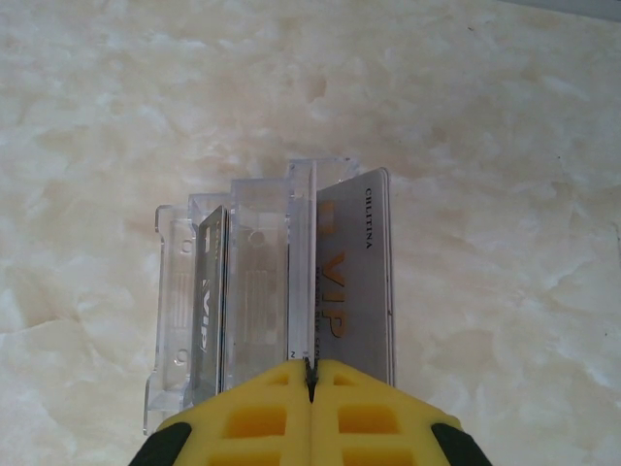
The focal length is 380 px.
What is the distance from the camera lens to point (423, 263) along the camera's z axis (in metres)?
0.218

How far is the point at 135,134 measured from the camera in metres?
0.233

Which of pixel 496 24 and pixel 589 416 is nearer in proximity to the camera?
pixel 589 416

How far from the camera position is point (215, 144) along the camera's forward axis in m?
0.231

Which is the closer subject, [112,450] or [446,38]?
[112,450]

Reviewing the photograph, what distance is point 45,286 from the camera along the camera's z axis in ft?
0.726

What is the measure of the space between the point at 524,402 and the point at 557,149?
147mm

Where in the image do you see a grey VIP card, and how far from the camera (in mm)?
(359, 271), 127 mm

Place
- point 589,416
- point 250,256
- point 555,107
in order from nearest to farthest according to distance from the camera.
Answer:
point 250,256 → point 589,416 → point 555,107

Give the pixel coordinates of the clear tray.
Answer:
[175, 291]

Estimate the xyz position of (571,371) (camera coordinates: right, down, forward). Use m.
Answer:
(0.143, 0.074, 0.208)

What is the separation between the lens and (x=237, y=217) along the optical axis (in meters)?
0.149

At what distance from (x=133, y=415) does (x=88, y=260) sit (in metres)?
0.092

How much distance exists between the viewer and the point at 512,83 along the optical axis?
9.12 inches

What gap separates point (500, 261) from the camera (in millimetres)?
217

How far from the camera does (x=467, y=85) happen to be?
0.232 meters

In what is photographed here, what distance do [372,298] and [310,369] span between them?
0.043 metres

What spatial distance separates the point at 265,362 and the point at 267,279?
0.030 m

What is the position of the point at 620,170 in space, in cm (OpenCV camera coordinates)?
(18.3, -3.9, 22.3)
